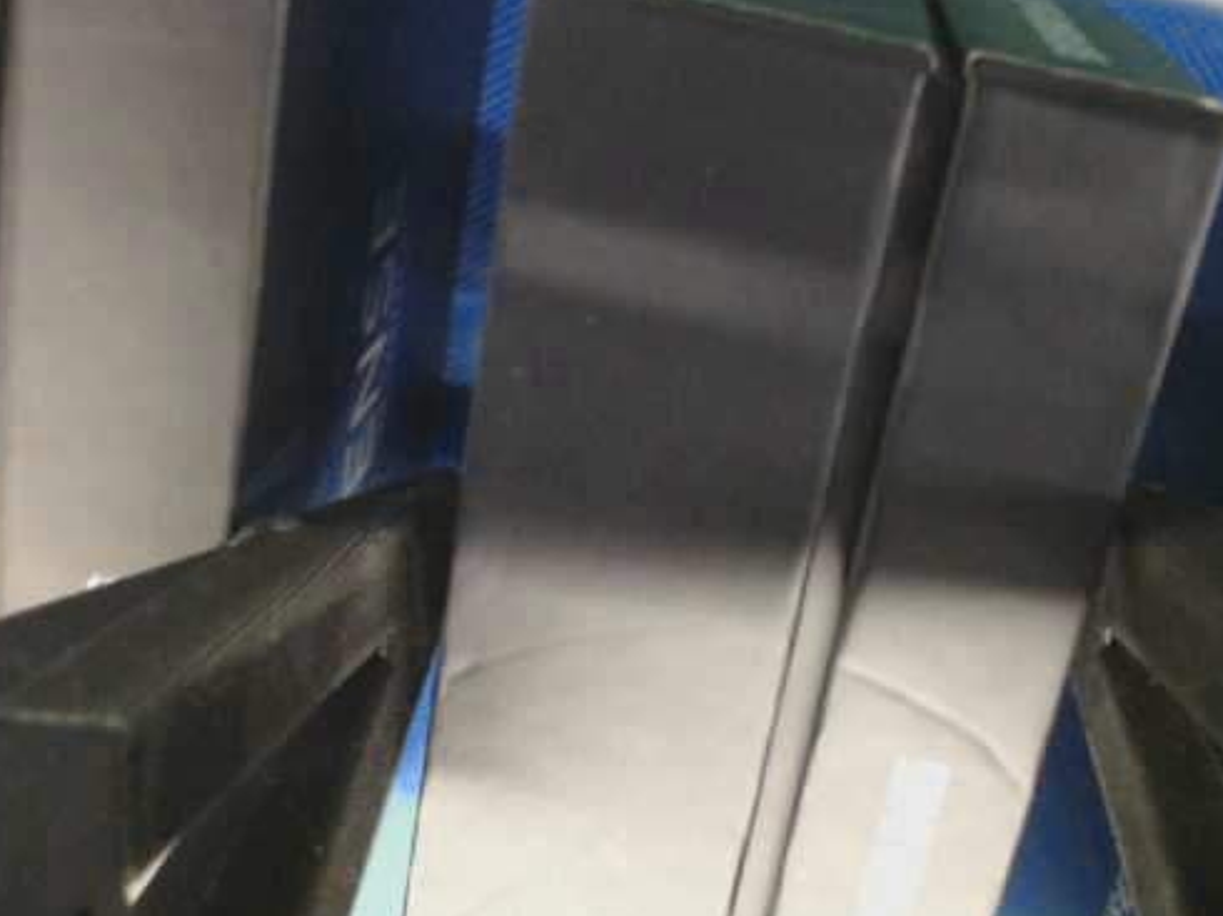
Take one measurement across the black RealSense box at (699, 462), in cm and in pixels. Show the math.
Real size ~ 3.3 cm
Edge pixels: (470, 429), (865, 487)
Apparent size = sqrt((865 - 470)**2 + (487 - 429)**2) = 399 px
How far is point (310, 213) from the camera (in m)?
0.146
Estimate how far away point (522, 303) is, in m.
0.128
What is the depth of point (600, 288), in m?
0.127
